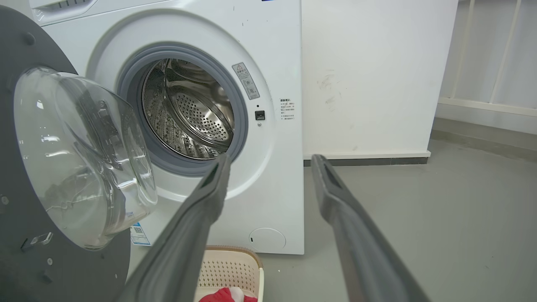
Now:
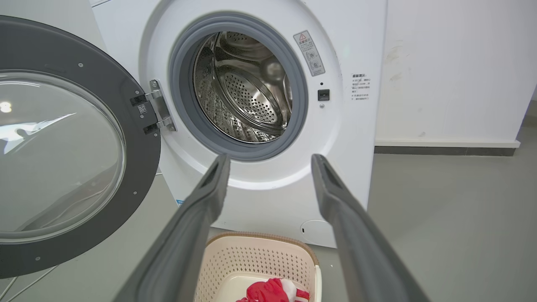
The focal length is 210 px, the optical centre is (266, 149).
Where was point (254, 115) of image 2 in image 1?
[206, 133]
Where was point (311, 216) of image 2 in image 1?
[260, 224]
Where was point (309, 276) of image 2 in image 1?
[256, 282]
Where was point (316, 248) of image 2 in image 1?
[263, 256]
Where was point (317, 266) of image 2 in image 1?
[261, 271]
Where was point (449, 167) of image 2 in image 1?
[378, 175]
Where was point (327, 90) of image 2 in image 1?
[262, 111]
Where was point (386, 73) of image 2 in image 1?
[322, 96]
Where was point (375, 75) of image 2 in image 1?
[298, 100]
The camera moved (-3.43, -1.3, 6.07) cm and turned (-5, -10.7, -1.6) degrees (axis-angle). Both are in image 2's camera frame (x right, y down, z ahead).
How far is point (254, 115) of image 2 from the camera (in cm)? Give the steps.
Match in image 1: (206, 133)
Lens distortion: small
With the camera's turn undone = (206, 133) rotated by (5, 10.7, 1.6) degrees = (247, 114)
Disparity in x = 247 − 254 = -7 px, too small to triangulate
Depth by eye ≈ 89.4 cm
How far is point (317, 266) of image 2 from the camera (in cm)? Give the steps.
Match in image 1: (261, 271)
Lens distortion: small
With the camera's turn undone = (261, 271) rotated by (5, 10.7, 1.6) degrees = (297, 249)
Disparity in x = 297 − 317 = -20 px
Pixels from centre = 297 − 266 = 31 px
Depth = (focal length × move right − pixels from centre × move ahead) ÷ disparity = (210 × (-3.43) − 31 × 6.07) ÷ (-20) = (-720.3 − 188.17) ÷ (-20) = -908.47 ÷ (-20) = 45.4 cm
